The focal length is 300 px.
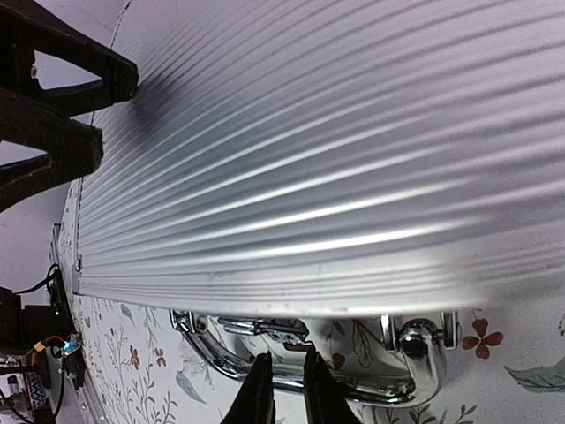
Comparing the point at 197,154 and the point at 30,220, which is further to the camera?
the point at 30,220

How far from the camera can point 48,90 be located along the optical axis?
3.96 inches

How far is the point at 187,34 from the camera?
7.9 centimetres

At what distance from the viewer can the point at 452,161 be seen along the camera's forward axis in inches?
1.22

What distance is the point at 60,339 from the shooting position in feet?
1.010

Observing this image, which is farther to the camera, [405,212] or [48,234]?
[48,234]

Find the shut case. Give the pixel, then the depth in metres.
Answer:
[353, 132], 0.040 metres

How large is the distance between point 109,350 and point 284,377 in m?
0.220

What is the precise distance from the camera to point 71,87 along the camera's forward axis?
99 mm

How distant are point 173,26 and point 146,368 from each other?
21.7 cm

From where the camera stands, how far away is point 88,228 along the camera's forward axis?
0.113 m

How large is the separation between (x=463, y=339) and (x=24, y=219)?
25.37 inches

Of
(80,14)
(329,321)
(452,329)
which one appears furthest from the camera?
(80,14)

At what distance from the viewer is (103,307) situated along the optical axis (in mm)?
247

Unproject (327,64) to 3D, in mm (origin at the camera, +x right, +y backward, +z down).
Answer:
(7, -44, -23)

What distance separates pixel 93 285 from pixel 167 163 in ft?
0.227

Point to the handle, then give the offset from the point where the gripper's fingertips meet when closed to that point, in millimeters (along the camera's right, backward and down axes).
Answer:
[417, 349], offset (31, 31, -19)

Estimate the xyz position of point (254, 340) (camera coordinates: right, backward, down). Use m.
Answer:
(-0.013, -0.127, 0.059)

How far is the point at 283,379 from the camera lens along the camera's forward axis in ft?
0.349
